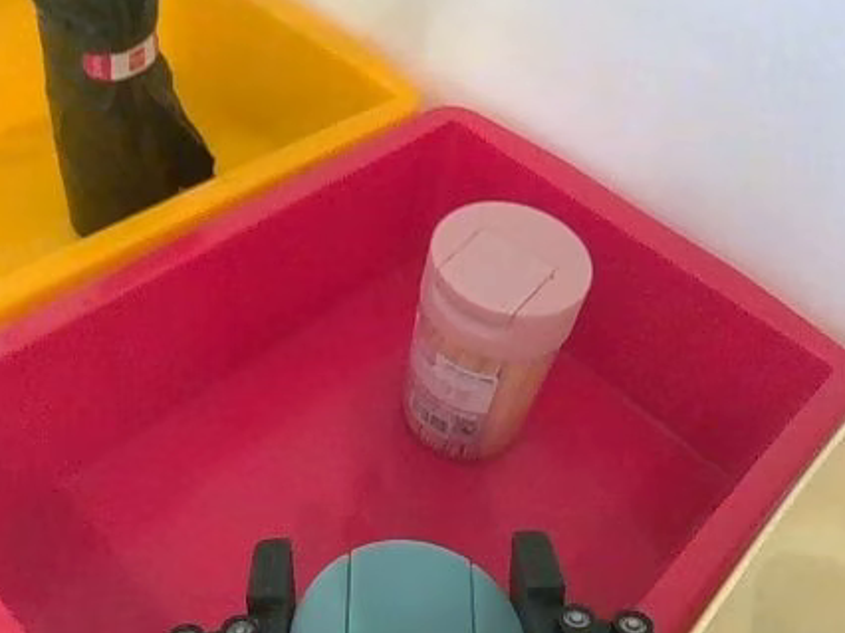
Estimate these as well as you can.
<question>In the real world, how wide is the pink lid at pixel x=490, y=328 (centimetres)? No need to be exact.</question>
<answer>Roughly 5 centimetres</answer>
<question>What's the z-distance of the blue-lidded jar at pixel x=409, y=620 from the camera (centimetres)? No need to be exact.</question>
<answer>Roughly 15 centimetres</answer>
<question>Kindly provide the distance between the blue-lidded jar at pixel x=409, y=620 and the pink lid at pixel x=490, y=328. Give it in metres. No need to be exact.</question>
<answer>Roughly 0.10 metres</answer>
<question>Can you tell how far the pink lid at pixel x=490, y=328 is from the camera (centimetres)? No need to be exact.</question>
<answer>Roughly 23 centimetres</answer>
